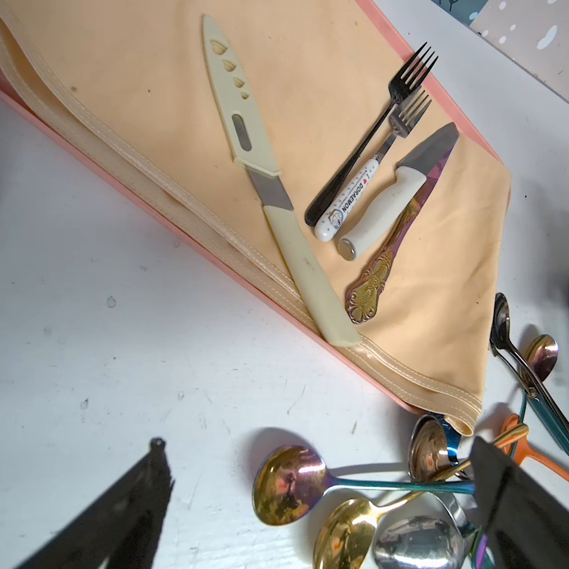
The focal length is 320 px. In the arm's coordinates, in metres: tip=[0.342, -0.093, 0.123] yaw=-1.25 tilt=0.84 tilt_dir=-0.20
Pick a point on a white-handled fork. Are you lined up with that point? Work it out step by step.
White-handled fork: pixel (349, 201)
Where the gripper would land, going straight down: (232, 410)
Offset right in the picture ≈ 0.073 m
Offset up in the picture ≈ 0.133 m
Picture right, in the arm's axes = (cos(yaw), sin(yaw)) = (cos(-1.25), sin(-1.25)) = (0.315, -0.949)
Picture up, in the arm's axes = (-sin(yaw), cos(yaw)) = (0.949, 0.315)
Move = offset right × picture right + offset up × picture up = 0.073 × (0.315, -0.949) + 0.133 × (0.949, 0.315) = (0.149, -0.027) m
New position = tip + move = (0.342, -0.093) + (0.149, -0.027) = (0.491, -0.120) m
Length of the move = √(0.149² + (-0.027)²) = 0.151 m
Lined up (within 0.02 m)? 0.151 ≥ 0.02, so no
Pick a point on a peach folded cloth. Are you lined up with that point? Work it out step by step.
Peach folded cloth: pixel (144, 93)
Where the gripper would land, going straight down: (232, 410)
Offset right in the picture ≈ -0.065 m
Offset up in the picture ≈ 0.173 m
Picture right, in the arm's axes = (cos(yaw), sin(yaw)) = (cos(-1.25), sin(-1.25)) = (0.315, -0.949)
Picture up, in the arm's axes = (-sin(yaw), cos(yaw)) = (0.949, 0.315)
Move = offset right × picture right + offset up × picture up = -0.065 × (0.315, -0.949) + 0.173 × (0.949, 0.315) = (0.144, 0.116) m
New position = tip + move = (0.342, -0.093) + (0.144, 0.116) = (0.486, 0.023) m
Length of the move = √(0.144² + 0.116²) = 0.185 m
Lined up (within 0.02 m)? 0.185 ≥ 0.02, so no
